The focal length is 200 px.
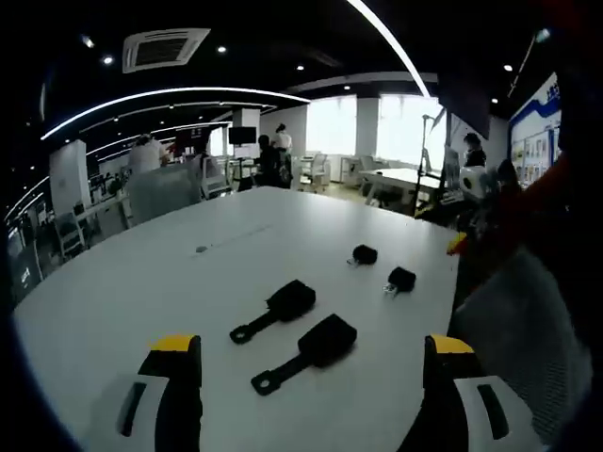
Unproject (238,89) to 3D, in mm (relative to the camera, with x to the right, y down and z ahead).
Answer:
(-1884, -3912, 3840)

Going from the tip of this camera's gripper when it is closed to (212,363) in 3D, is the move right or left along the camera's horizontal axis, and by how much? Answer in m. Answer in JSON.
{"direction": "left", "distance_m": 0.144}

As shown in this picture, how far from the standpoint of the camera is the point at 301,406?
17.6 centimetres

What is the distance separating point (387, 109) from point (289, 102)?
3.21 meters

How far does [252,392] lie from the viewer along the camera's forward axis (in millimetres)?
189

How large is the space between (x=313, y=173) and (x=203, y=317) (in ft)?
15.49

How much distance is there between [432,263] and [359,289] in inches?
10.10

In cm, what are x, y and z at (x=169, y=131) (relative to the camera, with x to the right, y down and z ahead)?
(-526.7, -402.4, 514.3)

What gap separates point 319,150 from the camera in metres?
5.40

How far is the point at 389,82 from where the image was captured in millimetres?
3470

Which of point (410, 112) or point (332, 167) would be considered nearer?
point (410, 112)

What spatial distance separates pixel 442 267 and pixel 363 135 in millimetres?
4965

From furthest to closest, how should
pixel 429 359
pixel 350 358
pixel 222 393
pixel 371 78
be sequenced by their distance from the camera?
pixel 371 78 → pixel 350 358 → pixel 222 393 → pixel 429 359

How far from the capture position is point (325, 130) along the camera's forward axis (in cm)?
506.4

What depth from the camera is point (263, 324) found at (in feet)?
0.97

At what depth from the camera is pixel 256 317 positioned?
1.018 feet

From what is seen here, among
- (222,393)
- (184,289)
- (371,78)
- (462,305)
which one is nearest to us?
(222,393)

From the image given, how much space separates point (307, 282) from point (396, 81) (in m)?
5.30

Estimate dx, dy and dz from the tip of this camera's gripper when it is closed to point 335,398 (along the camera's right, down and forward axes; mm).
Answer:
(27, 138, 71)

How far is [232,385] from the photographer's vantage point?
0.19 meters

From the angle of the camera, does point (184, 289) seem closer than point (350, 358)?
No

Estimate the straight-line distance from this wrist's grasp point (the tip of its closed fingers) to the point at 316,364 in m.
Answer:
0.17

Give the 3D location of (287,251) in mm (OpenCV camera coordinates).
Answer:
(-60, 32, 516)

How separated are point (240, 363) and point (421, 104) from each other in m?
5.29

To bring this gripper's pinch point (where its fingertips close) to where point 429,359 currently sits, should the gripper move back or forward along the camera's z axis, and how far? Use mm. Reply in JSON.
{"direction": "back", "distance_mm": 44}

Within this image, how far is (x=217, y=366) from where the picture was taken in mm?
216

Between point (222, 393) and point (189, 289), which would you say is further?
point (189, 289)
